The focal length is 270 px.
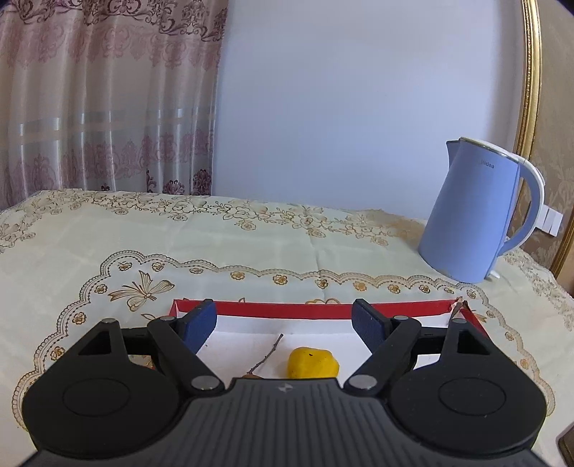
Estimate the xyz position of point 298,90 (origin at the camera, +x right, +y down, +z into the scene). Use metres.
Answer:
(0.054, -0.613, 0.989)

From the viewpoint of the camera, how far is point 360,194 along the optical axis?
3.578 feet

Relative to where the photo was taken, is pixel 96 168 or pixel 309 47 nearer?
pixel 96 168

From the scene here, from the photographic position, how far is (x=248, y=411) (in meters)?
0.052

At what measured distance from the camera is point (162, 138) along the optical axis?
97.8 centimetres

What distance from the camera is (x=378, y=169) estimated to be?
3.358ft

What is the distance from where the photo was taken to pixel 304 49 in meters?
0.903

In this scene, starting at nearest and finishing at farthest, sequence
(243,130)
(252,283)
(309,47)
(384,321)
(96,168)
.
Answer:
1. (384,321)
2. (252,283)
3. (96,168)
4. (309,47)
5. (243,130)

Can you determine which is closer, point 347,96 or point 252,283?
point 252,283

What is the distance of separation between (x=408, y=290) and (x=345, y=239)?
0.496 feet

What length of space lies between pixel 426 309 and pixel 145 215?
458 mm

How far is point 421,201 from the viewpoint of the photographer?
100.1 centimetres

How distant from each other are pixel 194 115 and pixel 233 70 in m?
0.273

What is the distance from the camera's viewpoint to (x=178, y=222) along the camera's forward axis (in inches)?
16.73

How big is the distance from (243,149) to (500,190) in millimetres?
1053

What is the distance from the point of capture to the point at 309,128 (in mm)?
1046

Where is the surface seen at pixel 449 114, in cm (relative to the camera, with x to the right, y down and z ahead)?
(60.3, -45.8, 77.6)

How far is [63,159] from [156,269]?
649mm

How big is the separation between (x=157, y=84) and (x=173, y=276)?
898 mm

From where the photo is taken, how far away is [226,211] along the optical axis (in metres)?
0.493

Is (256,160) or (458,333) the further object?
(256,160)

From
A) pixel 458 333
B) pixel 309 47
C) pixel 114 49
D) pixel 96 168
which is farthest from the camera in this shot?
pixel 309 47

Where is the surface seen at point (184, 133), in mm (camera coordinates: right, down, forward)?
(-436, -457, 1048)
